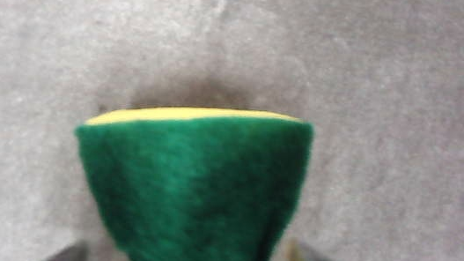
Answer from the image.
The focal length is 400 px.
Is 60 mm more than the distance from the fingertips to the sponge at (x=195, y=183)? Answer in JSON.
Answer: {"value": true}
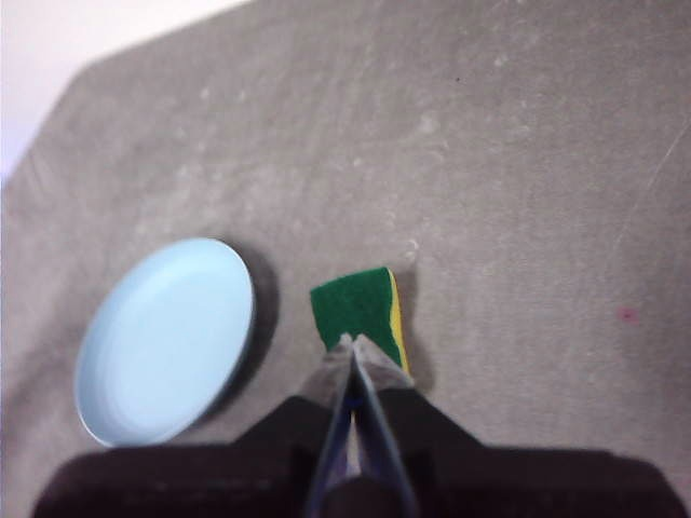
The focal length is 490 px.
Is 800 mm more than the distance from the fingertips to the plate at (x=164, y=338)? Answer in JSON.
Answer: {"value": true}
